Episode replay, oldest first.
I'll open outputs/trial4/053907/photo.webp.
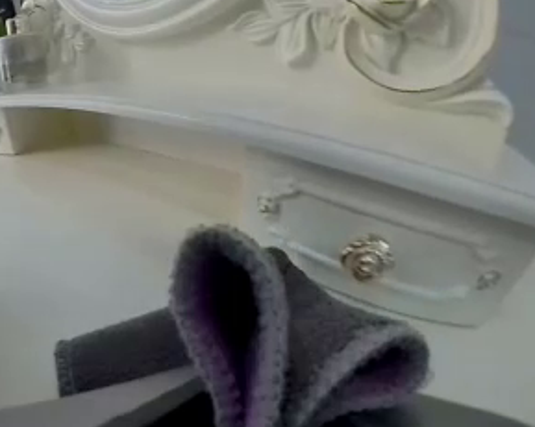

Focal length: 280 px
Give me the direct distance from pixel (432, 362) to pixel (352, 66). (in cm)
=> 21.4 centimetres
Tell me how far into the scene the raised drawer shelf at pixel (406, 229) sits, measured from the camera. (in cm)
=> 12.2 centimetres
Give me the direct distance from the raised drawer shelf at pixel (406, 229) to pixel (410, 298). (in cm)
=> 4.4 centimetres
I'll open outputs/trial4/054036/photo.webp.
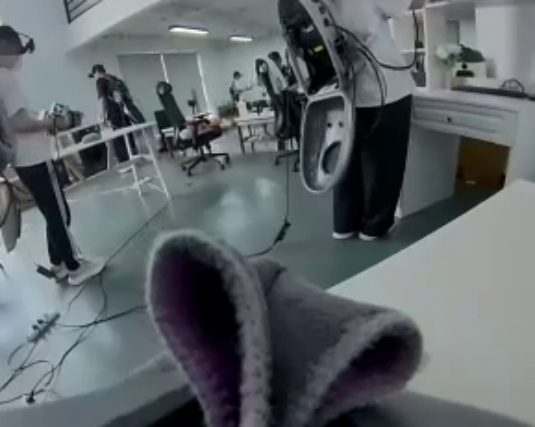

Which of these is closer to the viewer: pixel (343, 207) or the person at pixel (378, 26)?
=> the person at pixel (378, 26)
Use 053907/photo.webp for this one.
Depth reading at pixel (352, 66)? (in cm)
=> 20.7 centimetres
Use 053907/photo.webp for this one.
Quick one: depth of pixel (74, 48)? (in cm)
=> 32.5 centimetres
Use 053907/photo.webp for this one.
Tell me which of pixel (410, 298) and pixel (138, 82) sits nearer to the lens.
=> pixel (410, 298)
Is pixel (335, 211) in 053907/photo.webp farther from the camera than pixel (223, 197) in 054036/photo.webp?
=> no
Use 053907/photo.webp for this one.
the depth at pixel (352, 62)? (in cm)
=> 20.4 centimetres
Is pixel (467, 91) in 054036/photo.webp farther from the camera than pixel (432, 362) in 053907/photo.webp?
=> yes
